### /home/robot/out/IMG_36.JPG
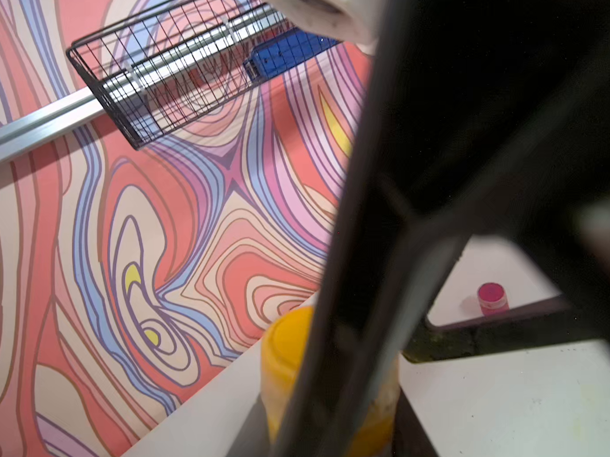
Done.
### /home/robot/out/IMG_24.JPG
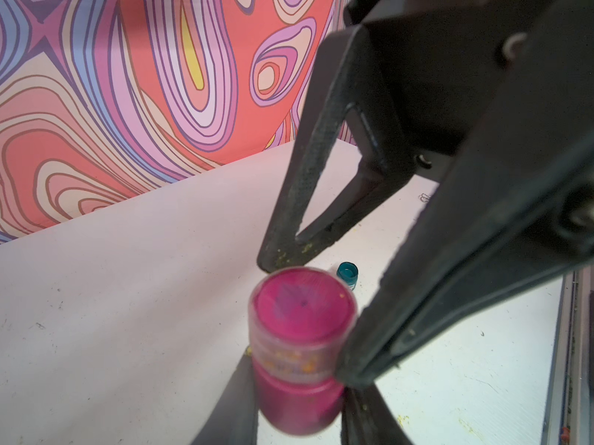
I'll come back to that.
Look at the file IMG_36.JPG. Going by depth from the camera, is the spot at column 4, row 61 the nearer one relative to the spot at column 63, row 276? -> Yep.
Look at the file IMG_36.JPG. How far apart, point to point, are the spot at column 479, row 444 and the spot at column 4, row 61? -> The distance separating the spot at column 479, row 444 and the spot at column 4, row 61 is roughly 69 centimeters.
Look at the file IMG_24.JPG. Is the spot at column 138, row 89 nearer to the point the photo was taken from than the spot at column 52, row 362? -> Nope.
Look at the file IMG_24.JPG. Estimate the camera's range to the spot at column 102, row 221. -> Measured from the camera, the spot at column 102, row 221 is 47 centimeters away.
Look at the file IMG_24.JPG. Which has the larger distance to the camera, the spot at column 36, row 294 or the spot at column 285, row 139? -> Of the two, the spot at column 36, row 294 and the spot at column 285, row 139, the farther is the spot at column 285, row 139.
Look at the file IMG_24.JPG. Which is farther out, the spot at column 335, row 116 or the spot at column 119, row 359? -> Of the spot at column 335, row 116 and the spot at column 119, row 359, the one farther from the camera is the spot at column 119, row 359.
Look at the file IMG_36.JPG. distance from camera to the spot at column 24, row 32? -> The spot at column 24, row 32 sits 40 centimeters from the camera.
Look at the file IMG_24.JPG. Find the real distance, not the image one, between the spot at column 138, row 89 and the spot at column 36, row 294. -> The 3D distance between the spot at column 138, row 89 and the spot at column 36, row 294 comes to 36 centimeters.
